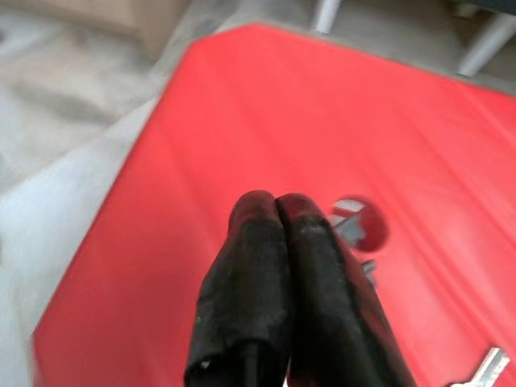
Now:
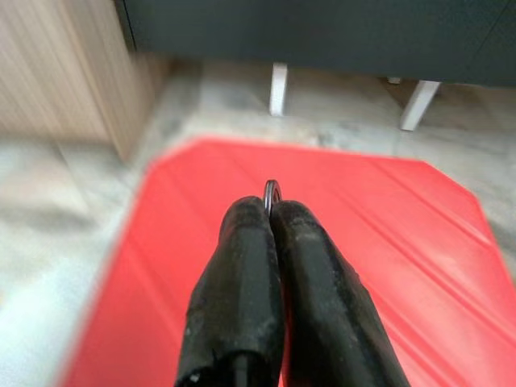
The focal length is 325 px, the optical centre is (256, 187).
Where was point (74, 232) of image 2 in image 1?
[93, 124]
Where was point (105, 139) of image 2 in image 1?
[132, 27]
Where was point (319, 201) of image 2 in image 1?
[380, 119]
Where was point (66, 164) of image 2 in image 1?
[88, 52]
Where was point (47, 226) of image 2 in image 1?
[66, 113]
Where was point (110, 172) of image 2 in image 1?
[134, 68]
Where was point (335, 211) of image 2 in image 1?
[397, 134]
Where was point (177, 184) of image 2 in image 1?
[216, 70]
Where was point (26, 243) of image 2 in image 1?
[44, 127]
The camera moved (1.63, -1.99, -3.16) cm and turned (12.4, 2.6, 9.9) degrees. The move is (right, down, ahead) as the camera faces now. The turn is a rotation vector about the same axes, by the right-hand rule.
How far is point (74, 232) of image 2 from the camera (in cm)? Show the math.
Same point in image 1: (93, 124)
Lens distortion: small
Corrected for the turn = (93, 124) rotated by (-12.4, -2.6, -9.9) degrees = (73, 225)
Shift in y = 225 - 232 = -7 px, too small to triangulate
Depth ≈ 71.6 cm
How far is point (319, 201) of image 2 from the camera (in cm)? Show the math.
Same point in image 1: (380, 119)
Lens distortion: small
Corrected for the turn = (380, 119) rotated by (-12.4, -2.6, -9.9) degrees = (353, 172)
Shift in x = 353 - 319 = 34 px
Pixels from centre = 353 - 256 = 97 px
Depth = (focal length × move right - pixels from centre × move ahead) / shift = (325 × 1.63 - 97 × (-3.16)) / 34 = (529.75 - (-306.52)) / 34 = 836.27 / 34 = 24.6 cm
